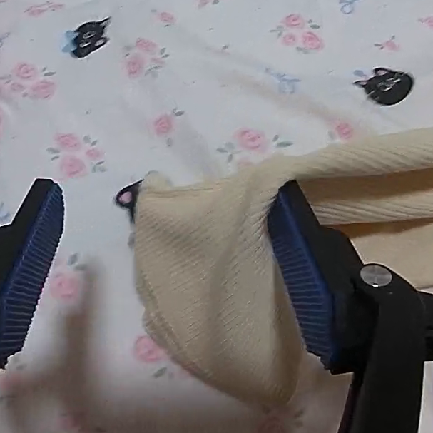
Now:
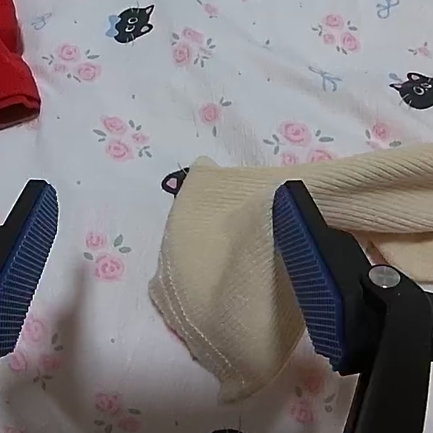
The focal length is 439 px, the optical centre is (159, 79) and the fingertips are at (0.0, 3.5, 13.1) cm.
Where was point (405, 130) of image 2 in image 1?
[371, 128]
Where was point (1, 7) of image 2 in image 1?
out of view
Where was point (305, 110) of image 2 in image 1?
[263, 115]
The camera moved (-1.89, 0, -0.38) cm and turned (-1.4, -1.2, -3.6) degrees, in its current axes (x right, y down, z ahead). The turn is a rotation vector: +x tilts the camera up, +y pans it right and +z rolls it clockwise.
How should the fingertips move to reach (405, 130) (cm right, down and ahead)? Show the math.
In image 1: (371, 128)
Lens distortion: too large to triangulate
Depth ≈ 18.6 cm
Right of the camera ≈ 11.8 cm
Down from the camera ≈ 2.5 cm
Offset = (right, down, depth) - fingertips = (11.8, 2.5, 18.6) - (0.0, 3.5, 13.1) = (11.8, -1.0, 5.5) cm
Between the fingers? no
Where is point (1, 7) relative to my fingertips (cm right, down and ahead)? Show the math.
In image 1: out of view, so can't triangulate
Depth ≈ 24.1 cm
Right of the camera ≈ -9.2 cm
Down from the camera ≈ -4.2 cm
Offset = (right, down, depth) - fingertips = (-9.2, -4.2, 24.1) - (0.0, 3.5, 13.1) = (-9.2, -7.7, 11.0) cm
Between the fingers? no
